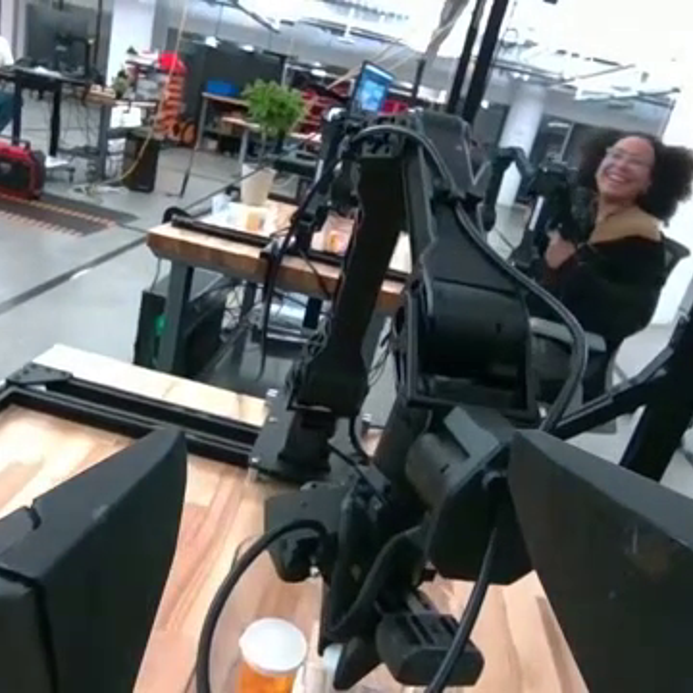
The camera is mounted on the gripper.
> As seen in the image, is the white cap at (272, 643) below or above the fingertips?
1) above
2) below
2
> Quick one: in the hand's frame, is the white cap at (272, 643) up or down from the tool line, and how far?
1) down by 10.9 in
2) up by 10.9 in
1
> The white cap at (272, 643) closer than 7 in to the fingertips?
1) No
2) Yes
1
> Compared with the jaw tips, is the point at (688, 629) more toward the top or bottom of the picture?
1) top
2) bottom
2
